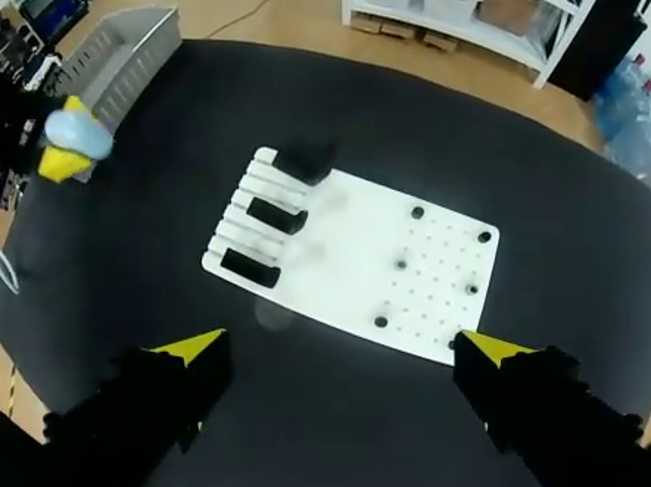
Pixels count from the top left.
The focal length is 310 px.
depth at the spot at pixel (221, 306) - 31.5 cm.
nearer item, the spot at pixel (258, 169) vs the spot at pixel (469, 364) - The spot at pixel (469, 364).
the board seen at (404, 283) distance from viewpoint - 30.3 cm.
measured depth of the spot at pixel (435, 430) - 26.4 cm.
the spot at pixel (332, 228) z-depth - 32.3 cm.
closer one (the spot at pixel (342, 409), the spot at pixel (616, 158)) - The spot at pixel (342, 409).
the spot at pixel (469, 364) ↔ the board seen at (404, 283) distance - 21.6 cm.
